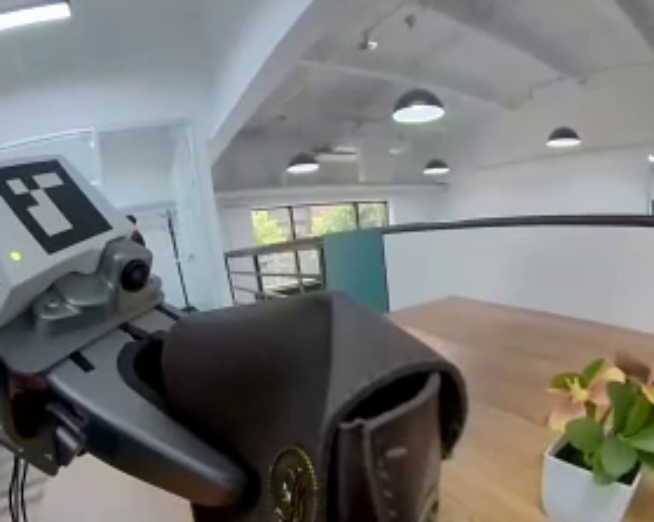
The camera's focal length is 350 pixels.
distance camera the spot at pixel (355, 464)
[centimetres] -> ~7 cm
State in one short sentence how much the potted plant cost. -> I can't tell the plant's price from a photo.
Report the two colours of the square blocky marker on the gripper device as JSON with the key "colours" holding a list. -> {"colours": ["black", "white"]}
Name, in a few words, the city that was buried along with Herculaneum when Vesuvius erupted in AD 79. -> Pompeii
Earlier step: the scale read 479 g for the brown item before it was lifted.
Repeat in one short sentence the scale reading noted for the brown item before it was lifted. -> The scale read 479 g.
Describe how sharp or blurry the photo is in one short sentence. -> The photo is somewhat soft and low in resolution, with little fine detail.
